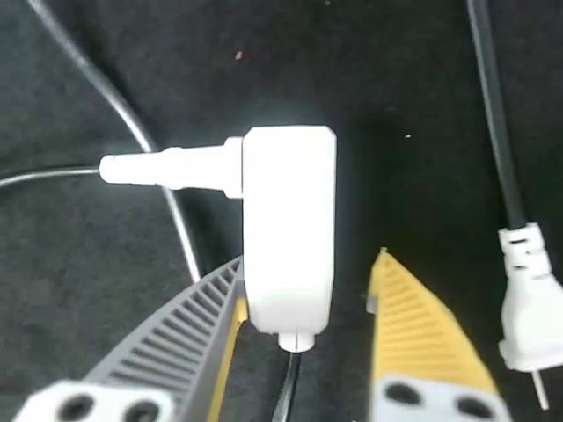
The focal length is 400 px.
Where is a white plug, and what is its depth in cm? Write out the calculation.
Position in the image: (530, 347)
Edges: (530, 223), (530, 372)
Span in the image = 372 - 223 = 149 px
Physical span ≈ 4.2 cm
Distance from the camera = focal length · physical span / span in the image = 400 · 4.2 / 149 = 11.3 cm
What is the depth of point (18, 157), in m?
0.130
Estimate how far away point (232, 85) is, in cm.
11.8
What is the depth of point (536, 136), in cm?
11.2
